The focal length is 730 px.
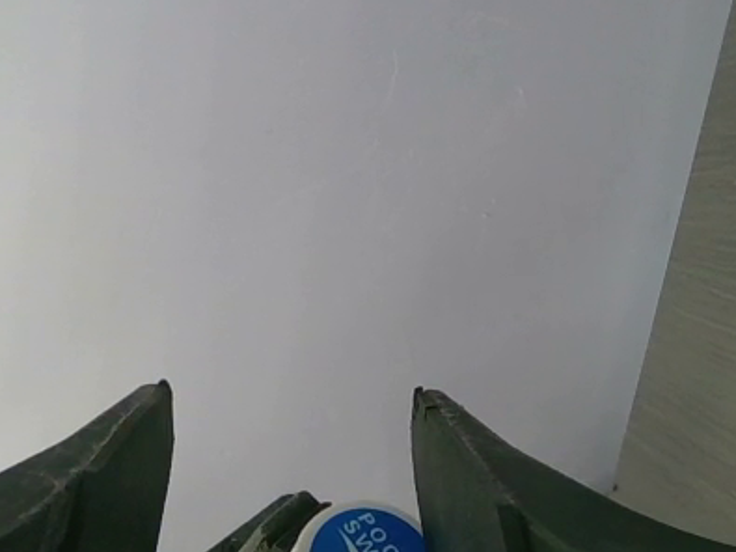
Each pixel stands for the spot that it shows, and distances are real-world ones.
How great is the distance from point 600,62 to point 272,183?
0.360 metres

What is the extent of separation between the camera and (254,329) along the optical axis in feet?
2.644

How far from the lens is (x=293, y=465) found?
828 millimetres

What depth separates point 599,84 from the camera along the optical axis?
784 millimetres

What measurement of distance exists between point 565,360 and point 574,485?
2.477 feet

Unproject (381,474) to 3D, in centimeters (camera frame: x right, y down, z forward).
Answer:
(1.4, 22.8, 83.2)

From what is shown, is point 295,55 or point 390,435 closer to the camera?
point 295,55

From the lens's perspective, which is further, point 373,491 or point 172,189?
point 373,491

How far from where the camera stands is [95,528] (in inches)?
3.52

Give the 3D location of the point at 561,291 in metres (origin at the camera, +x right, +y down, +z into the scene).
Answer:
(0.208, 0.018, 0.811)

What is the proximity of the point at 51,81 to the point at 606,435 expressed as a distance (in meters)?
0.722

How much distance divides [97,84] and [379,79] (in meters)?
0.300

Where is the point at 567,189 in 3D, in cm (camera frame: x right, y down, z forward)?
(20.9, -9.0, 79.7)

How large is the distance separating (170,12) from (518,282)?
46.8 centimetres

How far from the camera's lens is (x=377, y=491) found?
0.835 m

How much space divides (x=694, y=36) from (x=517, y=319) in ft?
1.106

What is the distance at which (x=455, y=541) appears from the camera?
104 millimetres

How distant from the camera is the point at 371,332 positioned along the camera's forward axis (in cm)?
81.1

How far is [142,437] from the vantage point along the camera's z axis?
0.115 metres

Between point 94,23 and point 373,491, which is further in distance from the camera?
point 373,491

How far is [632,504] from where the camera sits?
2.330 feet
